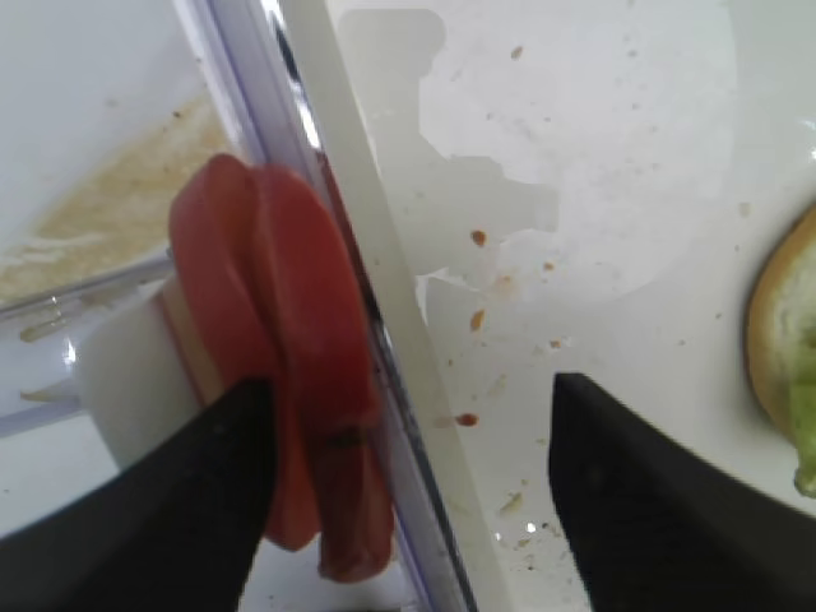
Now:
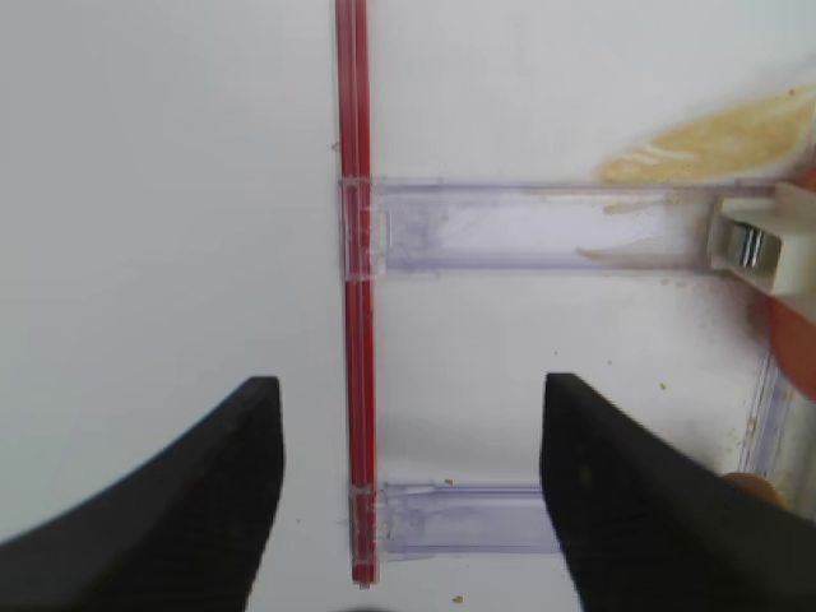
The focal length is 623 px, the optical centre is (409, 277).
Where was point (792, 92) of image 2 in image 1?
[178, 115]
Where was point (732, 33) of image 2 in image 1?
[49, 64]
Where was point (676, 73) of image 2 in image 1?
[8, 138]
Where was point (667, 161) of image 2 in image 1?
[70, 251]
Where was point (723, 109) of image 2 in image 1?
[100, 164]
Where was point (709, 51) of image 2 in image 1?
[34, 97]
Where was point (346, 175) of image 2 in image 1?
out of view
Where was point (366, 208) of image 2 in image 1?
out of view
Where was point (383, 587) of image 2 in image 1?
out of view
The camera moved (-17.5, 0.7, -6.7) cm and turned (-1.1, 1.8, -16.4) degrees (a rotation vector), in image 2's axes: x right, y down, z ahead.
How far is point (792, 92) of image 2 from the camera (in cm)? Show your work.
Same point in image 1: (178, 115)
Lens distortion: small
Corrected for the turn = (178, 115) rotated by (1.1, -1.8, 16.4) degrees = (212, 38)
Disparity in x = 212 − 792 = -580 px
Pixels from centre = 212 − 409 = -197 px
Depth = (focal length × move right − pixels from centre × move ahead) / disparity = (623 × (-17.5) − (-197) × (-6.7)) / (-580) = (-10902.5 − 1319.9) / (-580) = -12222.4 / (-580) = 21.1 cm
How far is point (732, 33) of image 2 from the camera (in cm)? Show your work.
Same point in image 1: (49, 64)
Lens distortion: small
Corrected for the turn = (49, 64) rotated by (1.1, -1.8, 16.4) degrees = (99, -52)
Disparity in x = 99 − 732 = -633 px
Pixels from centre = 99 − 409 = -310 px
Depth = (focal length × move right − pixels from centre × move ahead) / disparity = (623 × (-17.5) − (-310) × (-6.7)) / (-633) = (-10902.5 − 2077) / (-633) = -12979.5 / (-633) = 20.5 cm
